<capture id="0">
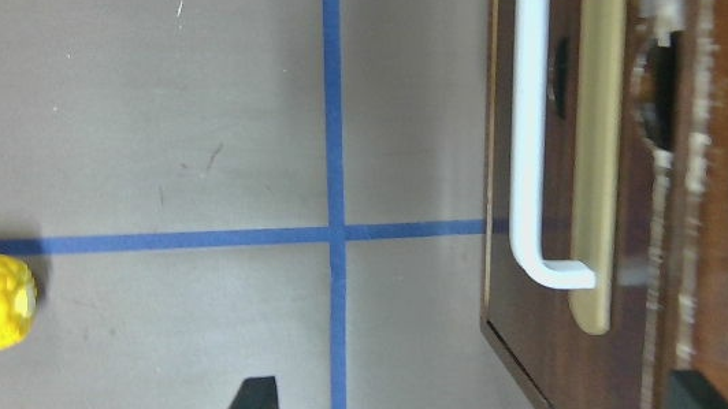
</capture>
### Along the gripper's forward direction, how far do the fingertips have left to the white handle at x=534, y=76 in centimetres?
8.7 cm

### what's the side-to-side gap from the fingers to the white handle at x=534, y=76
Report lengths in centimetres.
Right 3.0 cm

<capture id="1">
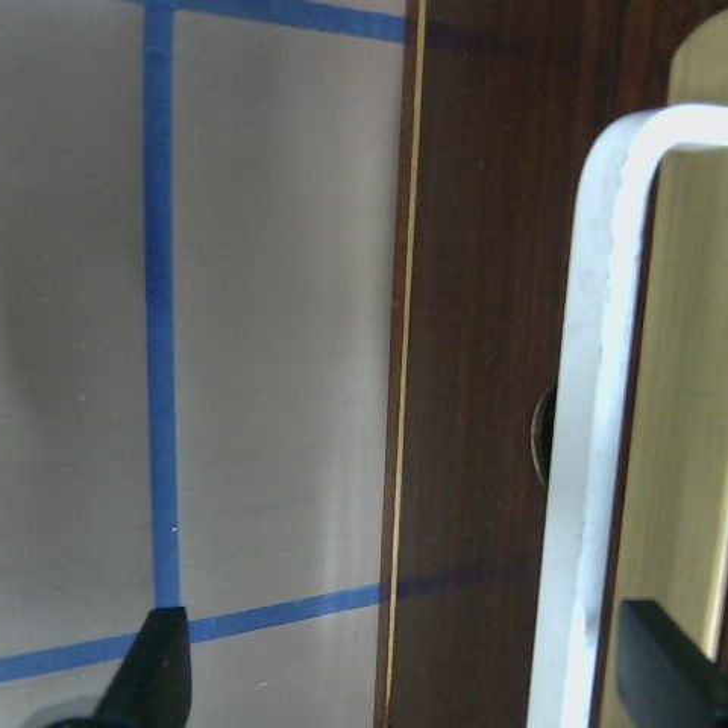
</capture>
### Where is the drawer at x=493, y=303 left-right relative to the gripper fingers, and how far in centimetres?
Right 3.6 cm

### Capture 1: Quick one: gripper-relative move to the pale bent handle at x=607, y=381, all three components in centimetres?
Right 4.1 cm, up 5.6 cm and back 1.1 cm

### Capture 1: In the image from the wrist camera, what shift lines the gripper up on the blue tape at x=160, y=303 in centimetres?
Left 8.1 cm and up 6.9 cm

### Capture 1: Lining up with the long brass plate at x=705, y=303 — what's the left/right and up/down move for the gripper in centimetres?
Right 6.4 cm and up 7.2 cm

